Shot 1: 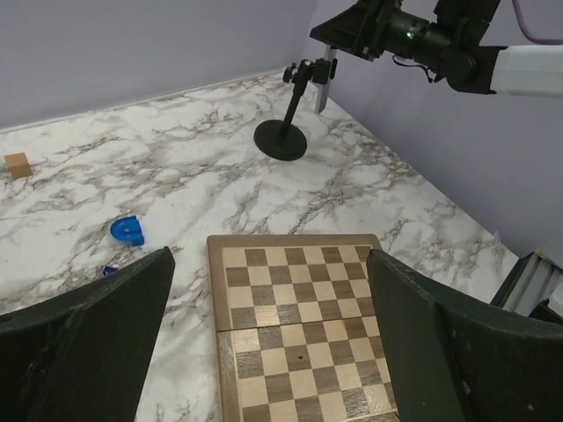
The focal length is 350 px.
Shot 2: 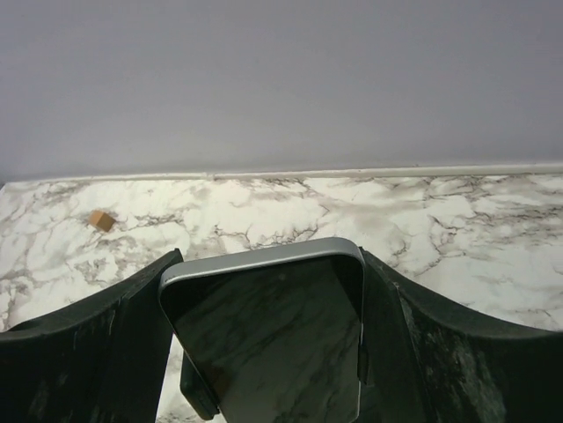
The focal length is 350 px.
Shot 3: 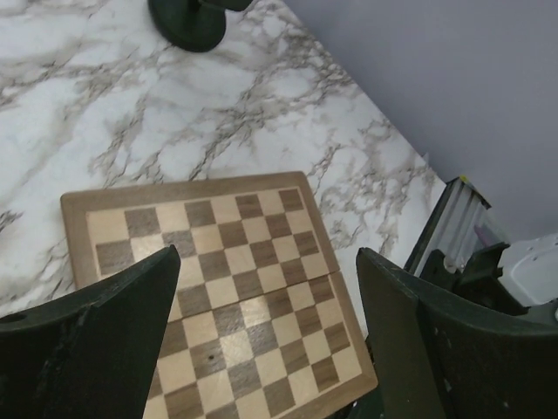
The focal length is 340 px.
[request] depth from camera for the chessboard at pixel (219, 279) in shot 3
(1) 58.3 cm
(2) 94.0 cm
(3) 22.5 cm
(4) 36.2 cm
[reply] (4) 36.2 cm
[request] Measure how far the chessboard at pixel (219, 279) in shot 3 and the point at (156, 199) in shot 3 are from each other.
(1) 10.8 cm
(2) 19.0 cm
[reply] (1) 10.8 cm
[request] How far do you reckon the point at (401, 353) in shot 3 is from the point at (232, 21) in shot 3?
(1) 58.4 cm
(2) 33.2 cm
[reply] (1) 58.4 cm
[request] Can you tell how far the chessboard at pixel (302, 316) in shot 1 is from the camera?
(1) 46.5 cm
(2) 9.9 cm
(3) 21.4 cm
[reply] (1) 46.5 cm
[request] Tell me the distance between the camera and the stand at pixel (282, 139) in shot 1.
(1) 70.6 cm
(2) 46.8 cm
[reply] (1) 70.6 cm
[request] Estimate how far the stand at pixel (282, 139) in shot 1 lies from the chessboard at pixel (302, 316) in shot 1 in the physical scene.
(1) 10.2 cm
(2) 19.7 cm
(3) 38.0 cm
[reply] (3) 38.0 cm
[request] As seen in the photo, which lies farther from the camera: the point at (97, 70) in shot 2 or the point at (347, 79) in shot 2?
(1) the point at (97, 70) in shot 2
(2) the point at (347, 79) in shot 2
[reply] (1) the point at (97, 70) in shot 2
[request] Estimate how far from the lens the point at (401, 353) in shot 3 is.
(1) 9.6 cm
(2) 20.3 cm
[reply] (1) 9.6 cm
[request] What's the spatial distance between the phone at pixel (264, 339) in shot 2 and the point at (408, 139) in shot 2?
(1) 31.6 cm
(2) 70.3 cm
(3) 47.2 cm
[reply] (1) 31.6 cm
